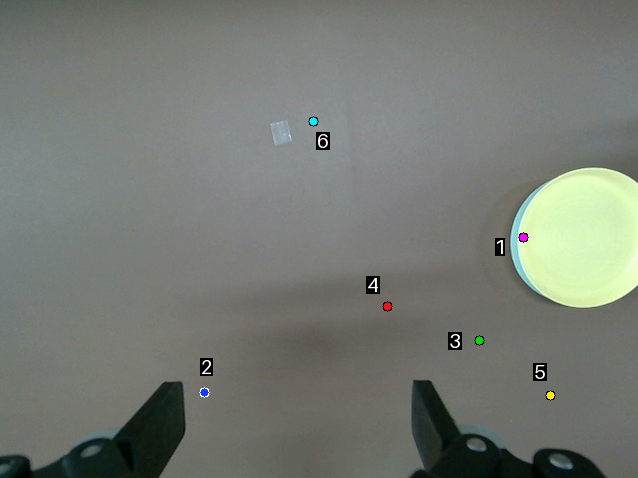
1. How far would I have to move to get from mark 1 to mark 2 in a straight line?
50.8 cm
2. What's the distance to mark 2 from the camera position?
57.2 cm
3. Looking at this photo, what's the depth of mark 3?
55.4 cm
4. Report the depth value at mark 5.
56.1 cm
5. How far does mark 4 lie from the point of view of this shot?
55.2 cm
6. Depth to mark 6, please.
52.5 cm
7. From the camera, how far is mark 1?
52.5 cm
